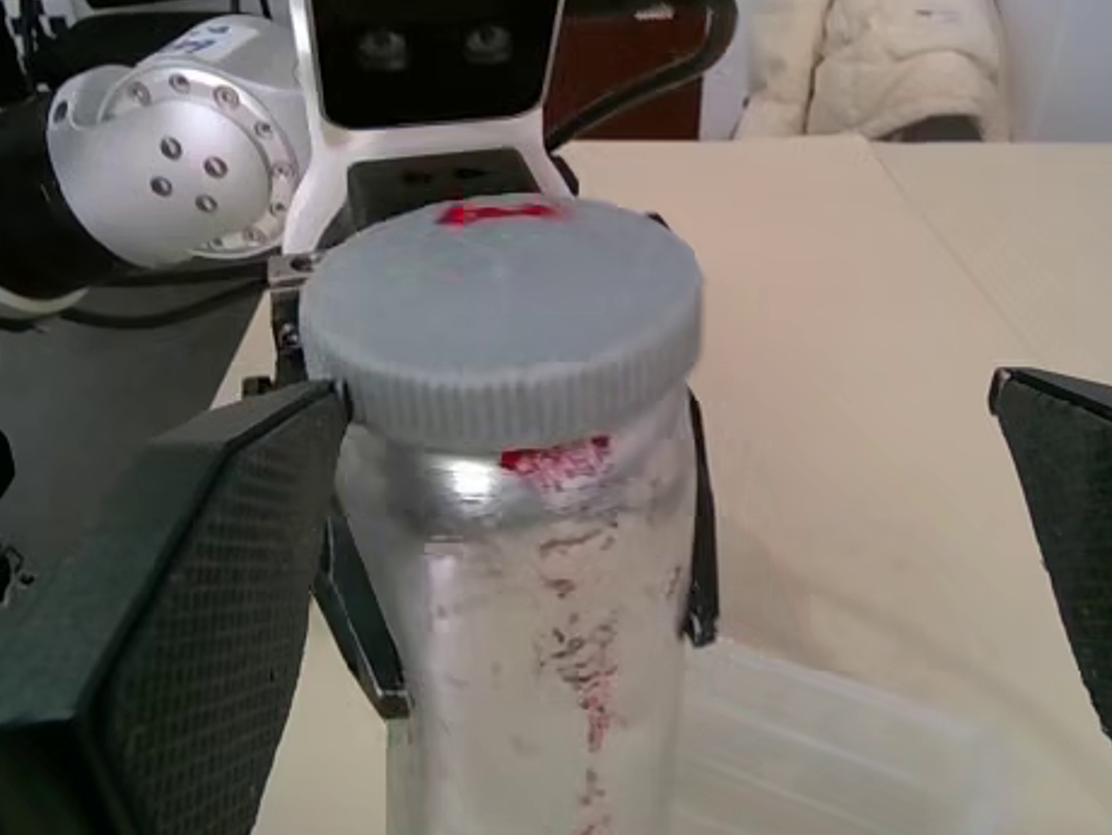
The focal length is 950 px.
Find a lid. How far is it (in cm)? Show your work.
Position in the image: (507, 322)
Edges: (302, 323), (700, 323)
Size in pixels = 700 − 302 = 398 px
Actual size ≈ 4.8 cm
Distance from the camera = focal length × actual size / size in pixels = 950 × 4.8 / 398 = 11.5 cm
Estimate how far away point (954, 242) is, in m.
0.58
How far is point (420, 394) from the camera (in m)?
0.10
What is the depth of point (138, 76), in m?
0.25
